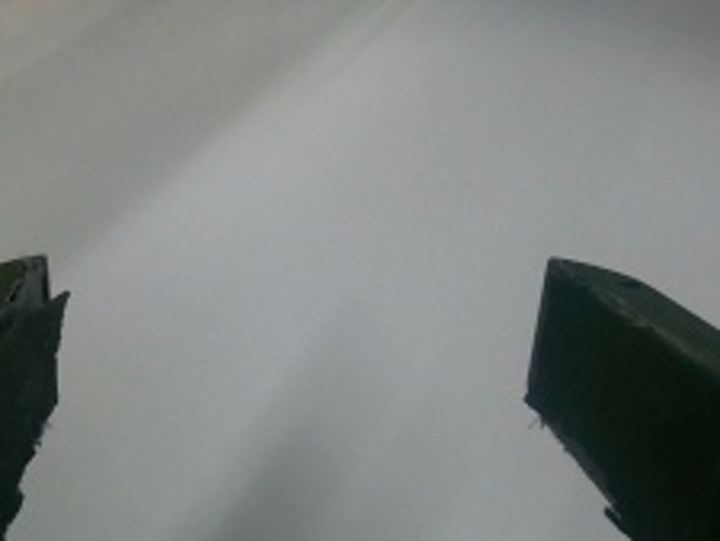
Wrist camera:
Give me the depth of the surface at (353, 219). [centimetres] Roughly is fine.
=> 23 cm or so.
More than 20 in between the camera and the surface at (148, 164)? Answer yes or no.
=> no
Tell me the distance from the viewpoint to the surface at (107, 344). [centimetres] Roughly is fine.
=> I'd estimate 18 cm.
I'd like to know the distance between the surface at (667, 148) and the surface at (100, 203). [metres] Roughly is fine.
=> Looks like 0.21 m.
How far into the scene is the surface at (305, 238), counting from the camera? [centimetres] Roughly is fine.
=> 22 cm, roughly.
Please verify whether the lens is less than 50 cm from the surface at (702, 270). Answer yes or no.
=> yes
